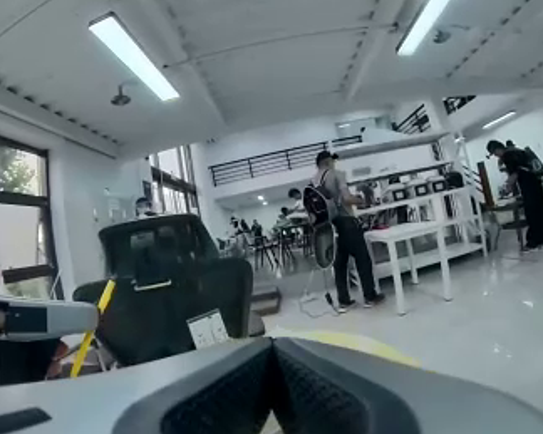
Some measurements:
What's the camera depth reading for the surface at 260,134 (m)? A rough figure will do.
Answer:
4.4 metres
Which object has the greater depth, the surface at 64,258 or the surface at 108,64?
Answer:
The surface at 64,258
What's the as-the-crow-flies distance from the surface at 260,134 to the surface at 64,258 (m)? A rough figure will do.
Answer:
3.6 metres
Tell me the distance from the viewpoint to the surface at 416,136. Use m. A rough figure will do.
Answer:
3.2 metres
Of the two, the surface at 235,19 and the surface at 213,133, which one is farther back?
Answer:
The surface at 213,133
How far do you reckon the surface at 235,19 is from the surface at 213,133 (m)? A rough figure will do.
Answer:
1.9 metres
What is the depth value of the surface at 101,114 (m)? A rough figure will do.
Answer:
2.9 metres
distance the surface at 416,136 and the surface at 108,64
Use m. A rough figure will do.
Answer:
3.9 metres
